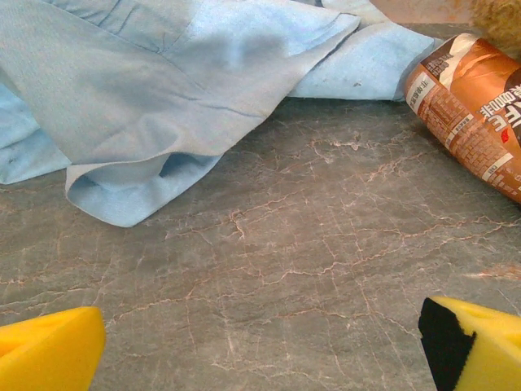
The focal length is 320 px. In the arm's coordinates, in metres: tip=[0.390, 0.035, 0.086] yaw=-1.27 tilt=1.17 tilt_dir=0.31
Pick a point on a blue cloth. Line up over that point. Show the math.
Blue cloth: pixel (131, 94)
Going straight down, the gripper lands at: (268, 374)
Error right in the image ≈ -0.075 m
Error up in the image ≈ 0.131 m
Image right, in the arm's axes = (cos(yaw), sin(yaw)) = (cos(-1.27), sin(-1.27)) = (0.296, -0.955)
Image up, in the arm's axes = (-sin(yaw), cos(yaw)) = (0.955, 0.296)
Move = error right * image right + error up * image up = -0.075 * (0.296, -0.955) + 0.131 * (0.955, 0.296) = (0.103, 0.110) m
Target = tip + move = (0.390, 0.035) + (0.103, 0.110) = (0.493, 0.145) m
Length of the move = sqrt(0.103^2 + 0.110^2) = 0.151 m
Lined up before moving (within 0.02 m)? 0.151 >= 0.02, so no
